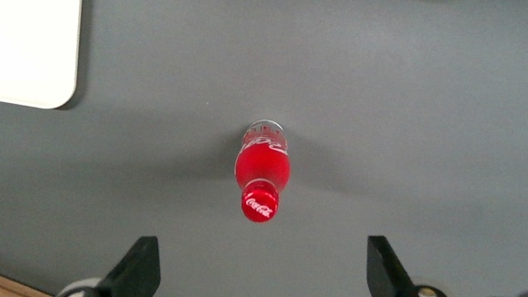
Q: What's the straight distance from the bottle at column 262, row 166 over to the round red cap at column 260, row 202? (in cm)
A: About 4.7 centimetres.
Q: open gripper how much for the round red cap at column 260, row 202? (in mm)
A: About 26 millimetres.
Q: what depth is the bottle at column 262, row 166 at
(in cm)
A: About 29.6 centimetres.
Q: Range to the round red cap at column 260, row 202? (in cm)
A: About 25.3 centimetres.
